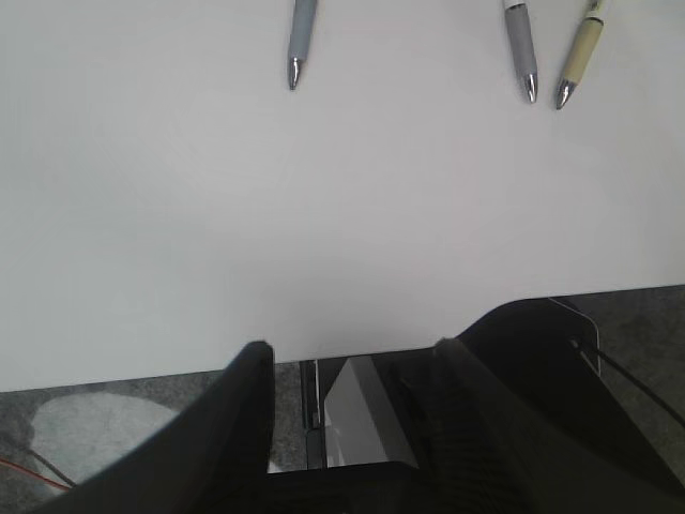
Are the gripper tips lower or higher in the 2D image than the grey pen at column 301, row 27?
In the 2D image, the gripper tips appear lower than the grey pen at column 301, row 27.
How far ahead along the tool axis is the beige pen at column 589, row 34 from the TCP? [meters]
For the fingertips to be even with the beige pen at column 589, row 34, the arm must advance 0.232 meters.
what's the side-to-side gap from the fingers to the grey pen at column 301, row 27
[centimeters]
The side-to-side move that centers the gripper on the grey pen at column 301, row 27 is 2.7 centimeters left.
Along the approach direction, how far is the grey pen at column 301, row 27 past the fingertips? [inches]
Projected onto the approach axis, the distance from the fingertips to the grey pen at column 301, row 27 comes to 8.4 inches.
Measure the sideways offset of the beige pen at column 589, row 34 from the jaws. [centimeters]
Laterally, the beige pen at column 589, row 34 lies away from the gripper tips by 13.9 centimeters right.
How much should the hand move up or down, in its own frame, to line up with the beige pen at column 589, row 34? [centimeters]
In gripper coordinates, the vertical correction needed to align with the beige pen at column 589, row 34 is 7.3 centimeters up.
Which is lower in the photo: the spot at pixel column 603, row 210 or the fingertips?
The fingertips are lower in the photo.
